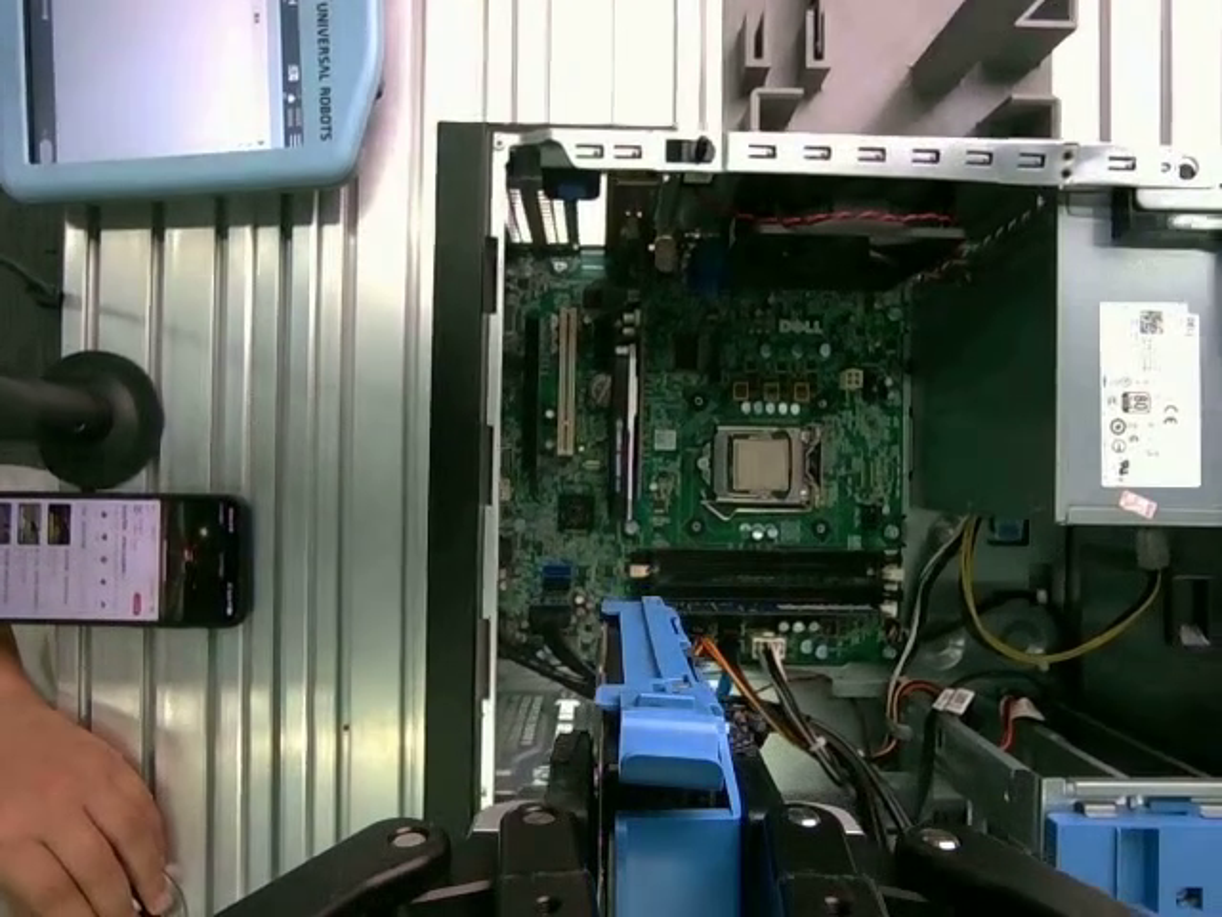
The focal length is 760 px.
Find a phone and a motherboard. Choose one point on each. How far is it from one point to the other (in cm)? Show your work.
Phone: at (86, 558), depth ≈ 44.8 cm
Motherboard: at (701, 444), depth ≈ 45.1 cm
Difference across the image ≈ 37.5 cm
Depth difference = 45.1 − 44.8 = 0.3 cm
Total distance = √(difference across the image² + depth difference²) = √(37.5² + 0.3²) = 37.5 cm
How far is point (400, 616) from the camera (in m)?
0.461
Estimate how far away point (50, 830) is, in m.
0.402
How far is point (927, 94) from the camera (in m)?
0.468
